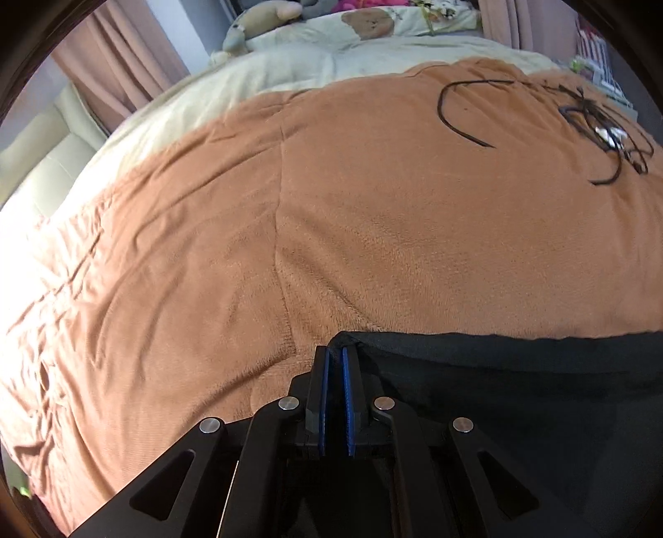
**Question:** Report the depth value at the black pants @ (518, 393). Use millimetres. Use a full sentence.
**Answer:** Relative to the camera, the black pants @ (518, 393) sits at a depth of 79 mm.

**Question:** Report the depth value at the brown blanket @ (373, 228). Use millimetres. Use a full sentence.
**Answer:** Relative to the camera, the brown blanket @ (373, 228) sits at a depth of 140 mm.

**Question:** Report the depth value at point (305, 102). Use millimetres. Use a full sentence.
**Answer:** Relative to the camera, point (305, 102) sits at a depth of 289 mm.

